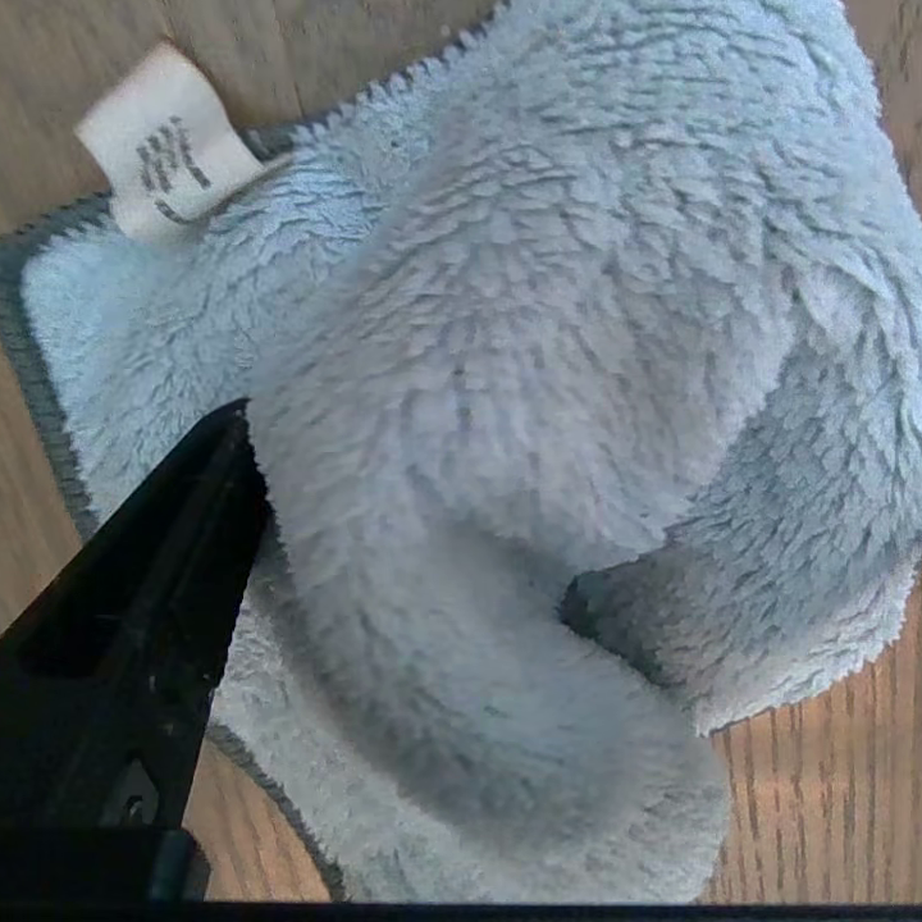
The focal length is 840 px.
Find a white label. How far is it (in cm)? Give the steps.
Location: (167, 142)
Endpoints: (113, 195), (220, 102)
Span in pixels = sqrt((220 - 113)^2 + (195 - 102)^2) = 142 px
True span ≈ 2.0 cm
Depth = focal length * true span / span in pixels = 840 * 2.0 / 142 = 11.8 cm
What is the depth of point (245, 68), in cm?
11.0
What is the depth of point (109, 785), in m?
0.07
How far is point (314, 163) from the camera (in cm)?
11.6
